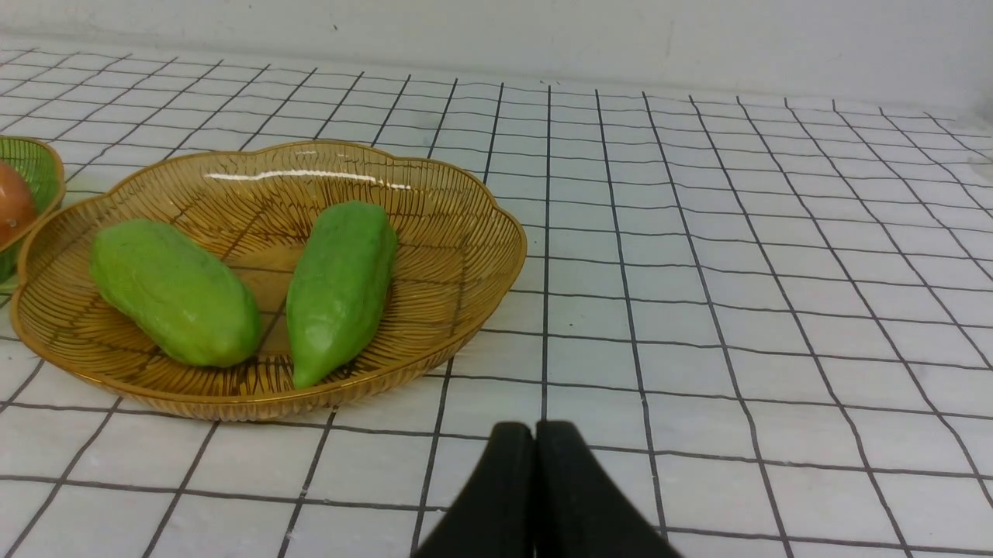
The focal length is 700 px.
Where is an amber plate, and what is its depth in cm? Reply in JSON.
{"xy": [466, 232], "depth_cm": 44.0}
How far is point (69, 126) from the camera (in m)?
0.570
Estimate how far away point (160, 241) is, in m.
0.356
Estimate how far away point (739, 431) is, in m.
0.337
